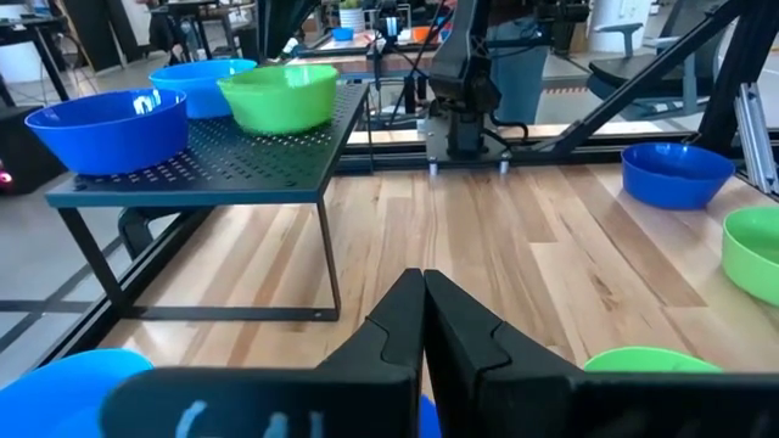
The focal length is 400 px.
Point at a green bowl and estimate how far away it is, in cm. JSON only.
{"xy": [280, 97], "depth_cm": 34.1}
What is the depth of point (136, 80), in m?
3.296
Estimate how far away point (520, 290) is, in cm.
36.4
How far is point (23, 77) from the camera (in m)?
2.940
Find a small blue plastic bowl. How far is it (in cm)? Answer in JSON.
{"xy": [52, 400], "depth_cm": 26.7}
